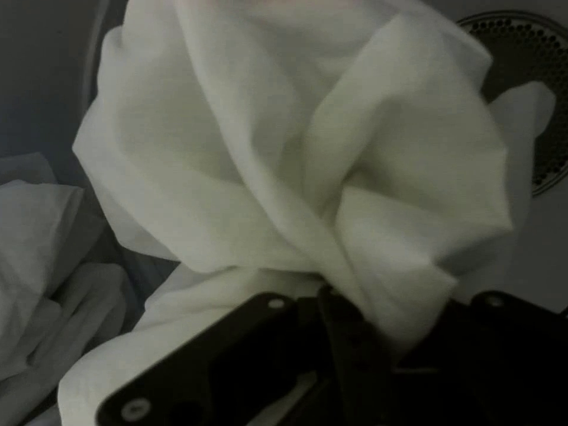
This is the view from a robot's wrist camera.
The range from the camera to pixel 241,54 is 123 millimeters.
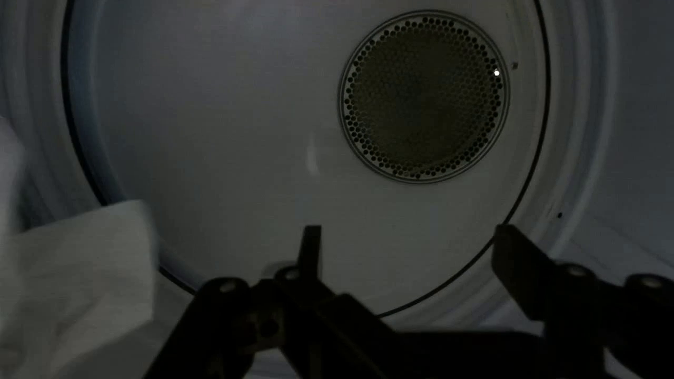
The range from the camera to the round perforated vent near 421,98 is 470 millimeters.
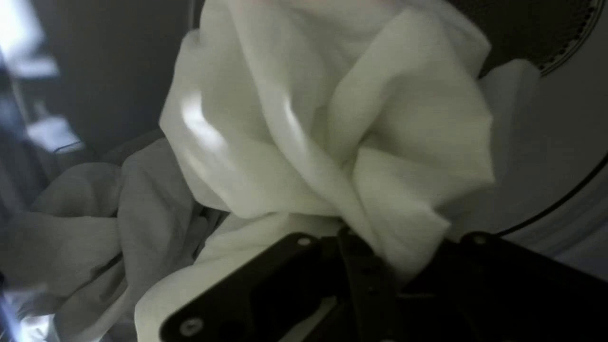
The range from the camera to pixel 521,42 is 452 millimeters.
